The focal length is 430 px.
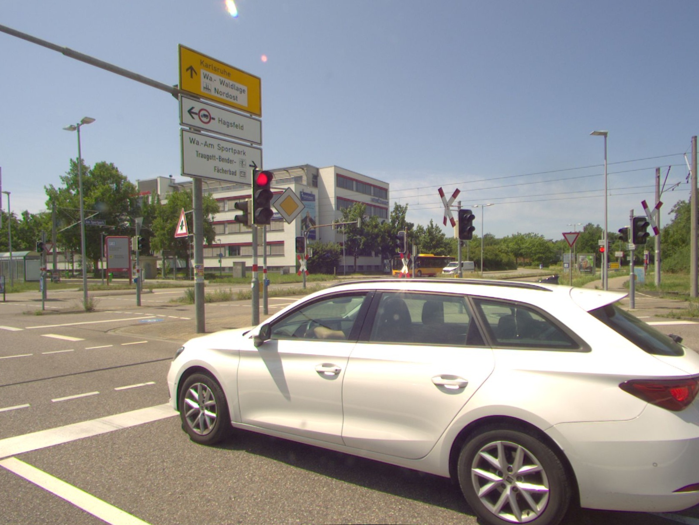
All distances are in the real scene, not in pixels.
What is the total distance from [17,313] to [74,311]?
1708 mm

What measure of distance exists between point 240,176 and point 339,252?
4583 centimetres

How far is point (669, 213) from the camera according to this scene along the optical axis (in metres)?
61.9

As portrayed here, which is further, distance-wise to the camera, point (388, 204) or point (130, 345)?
point (388, 204)

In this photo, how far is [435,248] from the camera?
73.7 meters

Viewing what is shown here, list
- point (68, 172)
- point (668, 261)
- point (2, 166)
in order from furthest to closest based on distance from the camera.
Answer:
point (68, 172), point (668, 261), point (2, 166)

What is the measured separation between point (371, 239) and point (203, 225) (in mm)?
22644

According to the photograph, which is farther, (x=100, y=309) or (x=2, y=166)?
(x=2, y=166)

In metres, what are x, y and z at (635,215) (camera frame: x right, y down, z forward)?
(10.73, -1.70, 15.67)

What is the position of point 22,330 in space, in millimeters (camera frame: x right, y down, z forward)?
(-8596, 1715, 11645)

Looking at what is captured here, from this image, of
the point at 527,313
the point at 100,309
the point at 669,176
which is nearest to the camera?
the point at 527,313

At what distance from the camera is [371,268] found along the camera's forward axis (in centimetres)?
7024

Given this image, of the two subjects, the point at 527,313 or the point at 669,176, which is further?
the point at 669,176

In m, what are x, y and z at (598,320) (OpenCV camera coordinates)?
(1.45, 0.32, 2.44)

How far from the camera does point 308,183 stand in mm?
60804

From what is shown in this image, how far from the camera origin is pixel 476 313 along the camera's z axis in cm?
273

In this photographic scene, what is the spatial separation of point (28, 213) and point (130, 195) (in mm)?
19884

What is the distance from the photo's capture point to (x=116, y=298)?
23.3 m

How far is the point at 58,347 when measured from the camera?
904 centimetres

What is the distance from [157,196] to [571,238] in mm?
66529

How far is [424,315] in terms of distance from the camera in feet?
11.7

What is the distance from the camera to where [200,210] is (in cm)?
5136

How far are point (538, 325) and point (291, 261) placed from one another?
5465 centimetres
